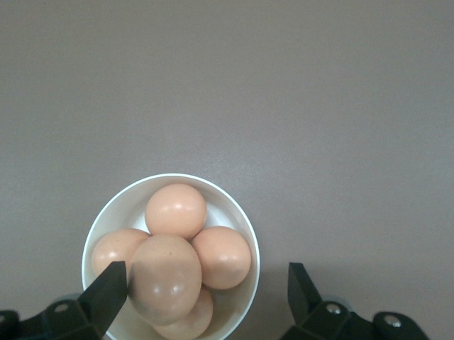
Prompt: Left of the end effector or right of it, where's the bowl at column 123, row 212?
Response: left

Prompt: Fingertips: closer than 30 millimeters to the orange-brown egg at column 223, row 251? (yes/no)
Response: Yes

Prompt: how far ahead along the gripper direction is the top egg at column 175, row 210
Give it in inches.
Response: 1.0

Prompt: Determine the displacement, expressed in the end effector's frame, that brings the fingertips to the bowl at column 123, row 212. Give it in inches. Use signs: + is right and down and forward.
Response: [-2.6, -1.0, 1.6]

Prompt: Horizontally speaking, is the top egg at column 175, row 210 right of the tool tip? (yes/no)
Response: No

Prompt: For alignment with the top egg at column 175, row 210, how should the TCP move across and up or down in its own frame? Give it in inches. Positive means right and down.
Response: [-1.0, -1.2]

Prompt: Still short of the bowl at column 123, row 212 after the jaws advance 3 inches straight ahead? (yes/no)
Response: No

